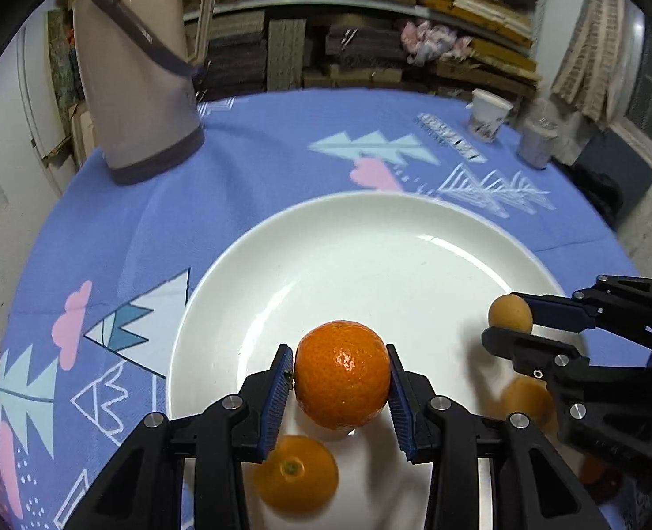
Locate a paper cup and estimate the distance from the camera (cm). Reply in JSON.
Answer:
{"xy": [489, 112], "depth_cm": 34.4}

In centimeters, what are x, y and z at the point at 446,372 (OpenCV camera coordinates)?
(7.2, 6.4, 14.2)

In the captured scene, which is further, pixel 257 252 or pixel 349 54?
pixel 349 54

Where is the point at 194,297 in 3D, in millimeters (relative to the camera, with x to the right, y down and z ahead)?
(-72, 16, 135)

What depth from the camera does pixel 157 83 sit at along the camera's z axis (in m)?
0.215

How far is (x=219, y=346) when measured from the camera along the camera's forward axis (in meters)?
0.135

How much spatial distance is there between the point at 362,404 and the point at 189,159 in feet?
1.163

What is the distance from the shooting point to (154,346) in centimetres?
15.3

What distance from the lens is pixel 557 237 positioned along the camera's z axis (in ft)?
0.784

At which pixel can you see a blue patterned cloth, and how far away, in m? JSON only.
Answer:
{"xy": [256, 159], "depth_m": 0.296}

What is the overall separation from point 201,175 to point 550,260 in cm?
39.9

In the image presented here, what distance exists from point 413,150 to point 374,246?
0.209 metres

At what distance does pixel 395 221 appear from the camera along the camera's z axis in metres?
0.198

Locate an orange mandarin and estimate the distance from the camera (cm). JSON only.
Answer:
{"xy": [341, 373], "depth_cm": 8.9}

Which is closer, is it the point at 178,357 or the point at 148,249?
the point at 178,357

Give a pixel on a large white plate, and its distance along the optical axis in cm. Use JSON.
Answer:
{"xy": [381, 247], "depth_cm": 19.5}

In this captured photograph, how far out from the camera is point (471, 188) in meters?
0.280

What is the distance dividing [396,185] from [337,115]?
0.207 meters

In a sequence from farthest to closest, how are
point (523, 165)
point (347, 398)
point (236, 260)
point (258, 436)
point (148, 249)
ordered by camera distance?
point (523, 165) → point (148, 249) → point (236, 260) → point (347, 398) → point (258, 436)

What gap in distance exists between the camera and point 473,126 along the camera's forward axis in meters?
0.385

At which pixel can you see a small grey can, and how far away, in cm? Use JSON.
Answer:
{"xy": [537, 143], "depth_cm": 31.7}

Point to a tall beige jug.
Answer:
(133, 84)

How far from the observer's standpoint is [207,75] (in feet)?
3.044
